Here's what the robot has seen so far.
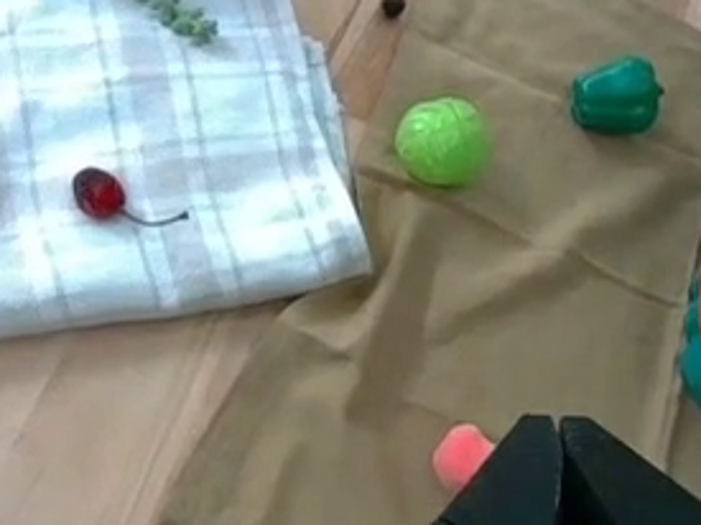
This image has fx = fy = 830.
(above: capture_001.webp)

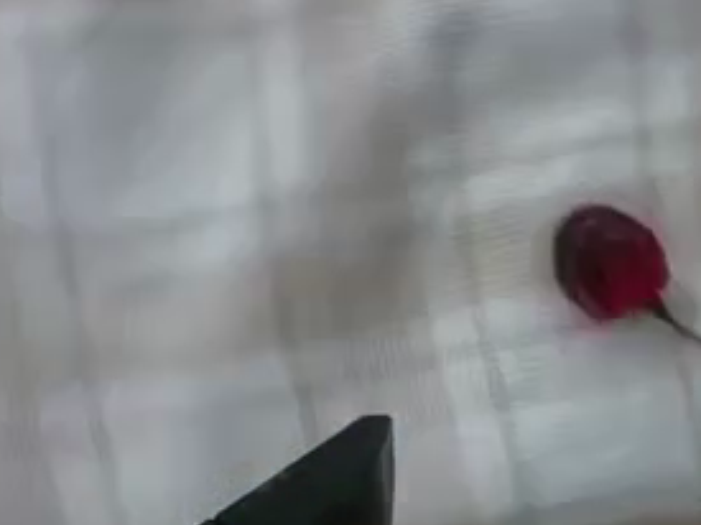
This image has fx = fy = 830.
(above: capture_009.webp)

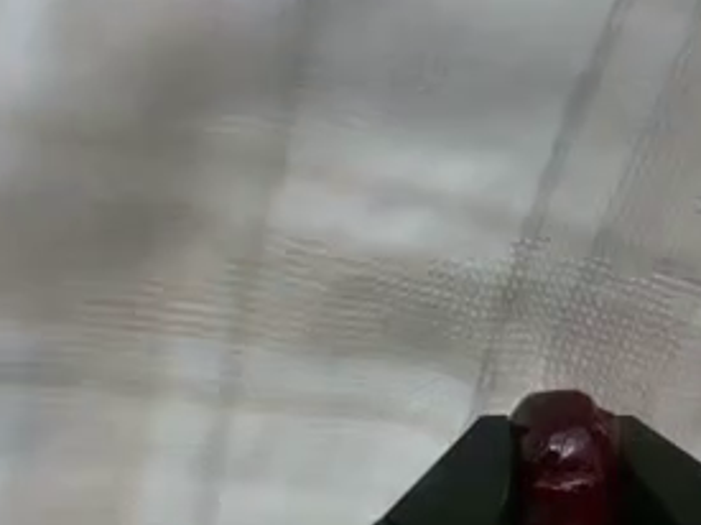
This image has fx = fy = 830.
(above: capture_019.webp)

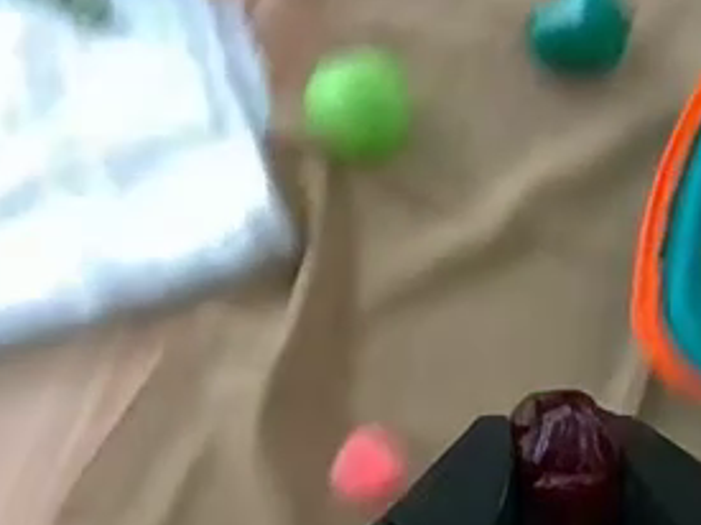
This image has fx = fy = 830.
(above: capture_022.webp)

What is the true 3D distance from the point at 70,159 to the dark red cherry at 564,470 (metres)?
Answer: Around 0.365 m, point to point.
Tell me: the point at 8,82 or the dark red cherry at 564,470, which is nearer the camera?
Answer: The dark red cherry at 564,470 is in front.
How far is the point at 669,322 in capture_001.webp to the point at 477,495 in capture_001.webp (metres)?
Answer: The distance is about 0.428 m.
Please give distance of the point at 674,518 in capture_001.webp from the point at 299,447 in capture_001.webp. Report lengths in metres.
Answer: It comes to 0.339 m.
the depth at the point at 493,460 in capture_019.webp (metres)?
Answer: Roughly 0.087 m.
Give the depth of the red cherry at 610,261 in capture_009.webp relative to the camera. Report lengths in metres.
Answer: Somewhere near 0.150 m.
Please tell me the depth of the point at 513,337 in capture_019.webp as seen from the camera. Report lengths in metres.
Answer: It's 0.125 m away.
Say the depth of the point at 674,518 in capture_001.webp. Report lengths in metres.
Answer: Estimated at 0.070 m.
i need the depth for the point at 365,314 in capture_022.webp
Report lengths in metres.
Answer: The camera is 0.400 m from the point at 365,314 in capture_022.webp.
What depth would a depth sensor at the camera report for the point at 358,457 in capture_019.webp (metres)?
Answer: Roughly 0.131 m.
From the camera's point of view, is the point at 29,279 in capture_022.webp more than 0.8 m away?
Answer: No
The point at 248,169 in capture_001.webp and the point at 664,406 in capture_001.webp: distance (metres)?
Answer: Approximately 0.259 m.
